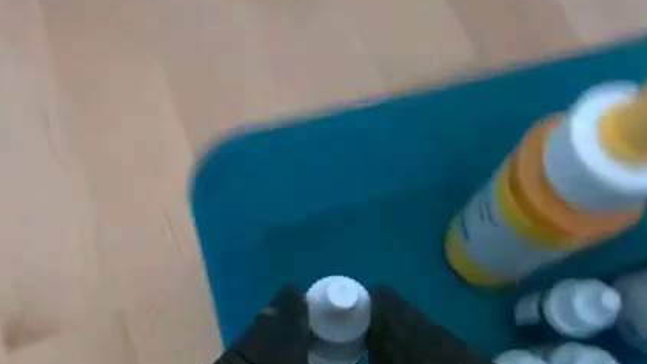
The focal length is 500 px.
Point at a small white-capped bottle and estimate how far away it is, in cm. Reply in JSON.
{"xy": [573, 309], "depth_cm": 15.6}
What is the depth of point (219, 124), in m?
0.220
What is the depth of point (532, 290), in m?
0.197
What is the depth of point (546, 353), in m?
0.167
